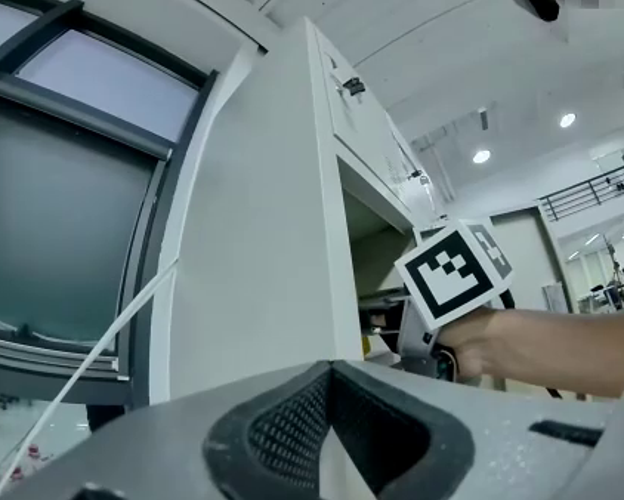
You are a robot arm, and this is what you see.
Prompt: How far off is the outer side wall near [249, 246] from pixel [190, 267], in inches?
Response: 8.5 in

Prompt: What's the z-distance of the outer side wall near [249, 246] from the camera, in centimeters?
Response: 24.2 cm

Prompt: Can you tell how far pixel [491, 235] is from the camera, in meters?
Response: 0.168 m

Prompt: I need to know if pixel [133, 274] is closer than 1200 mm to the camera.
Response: yes

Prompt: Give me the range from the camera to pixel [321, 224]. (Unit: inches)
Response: 6.7 in

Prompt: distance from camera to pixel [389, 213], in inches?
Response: 13.6 in

